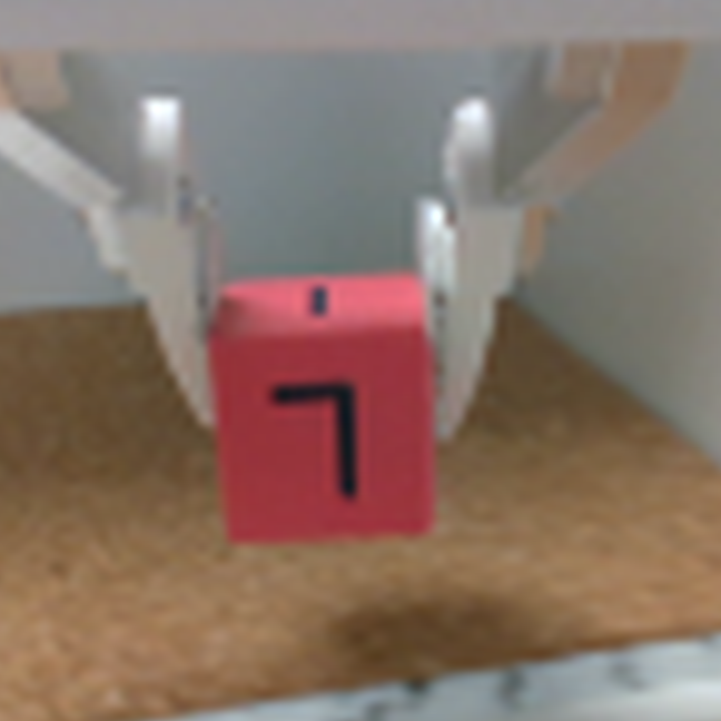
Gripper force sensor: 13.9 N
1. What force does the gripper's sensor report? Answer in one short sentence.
The gripper's force sensor reports 13.9 N.
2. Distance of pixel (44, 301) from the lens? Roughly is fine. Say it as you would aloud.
Four hundred ninety-eight millimetres.
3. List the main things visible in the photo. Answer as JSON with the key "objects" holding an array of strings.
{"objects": ["gripper fingers", "red block with black markings", "brown speckled surface", "pale grey walls"]}
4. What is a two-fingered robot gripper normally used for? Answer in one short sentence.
It is used to grasp, hold and move objects.
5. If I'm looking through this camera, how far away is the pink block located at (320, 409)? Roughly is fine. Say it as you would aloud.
One hundred sixty millimetres.
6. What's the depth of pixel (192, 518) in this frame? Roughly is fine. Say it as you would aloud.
Two hundred eighty-three millimetres.
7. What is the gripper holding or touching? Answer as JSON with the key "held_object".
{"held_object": "red block with black markings"}
